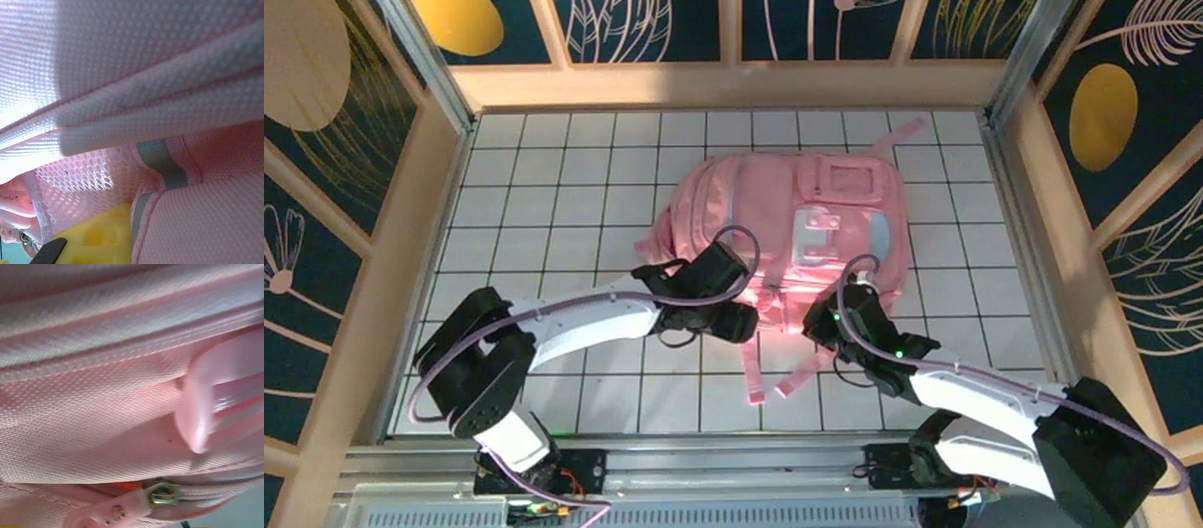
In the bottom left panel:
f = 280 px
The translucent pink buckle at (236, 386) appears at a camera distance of 6.9 cm.
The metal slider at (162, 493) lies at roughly 10.0 cm from the camera.
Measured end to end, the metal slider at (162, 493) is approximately 1.2 cm.
